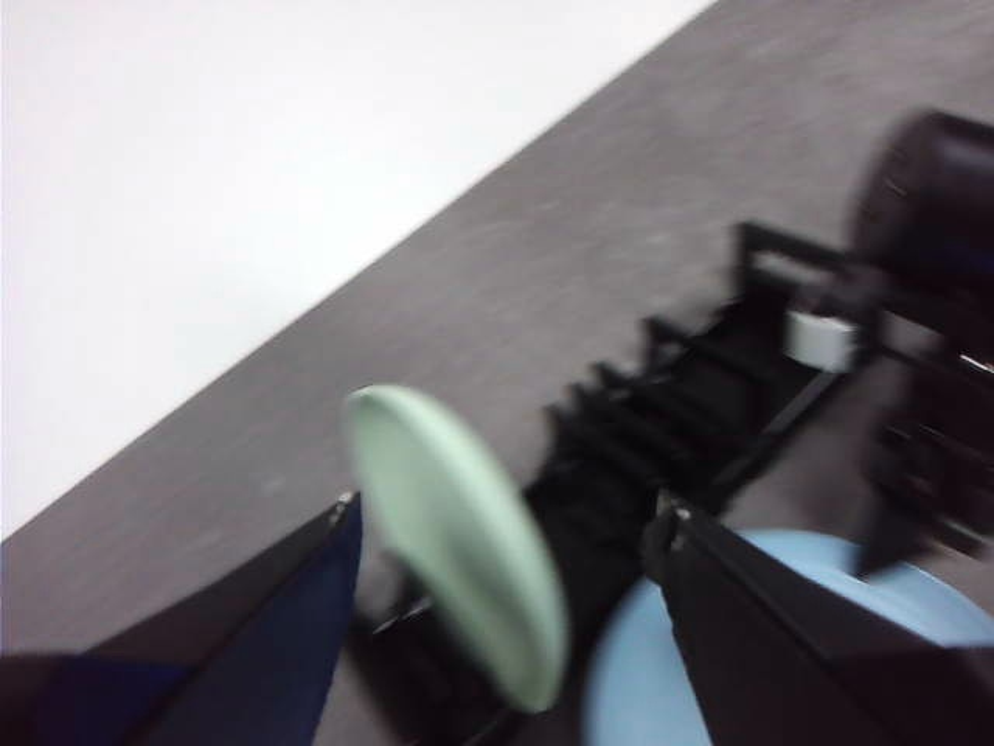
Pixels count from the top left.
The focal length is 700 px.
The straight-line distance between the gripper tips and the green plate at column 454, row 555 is 0.347 m.
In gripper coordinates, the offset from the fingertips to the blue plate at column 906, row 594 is 0.178 m right, 0.134 m down and 0.160 m forward.
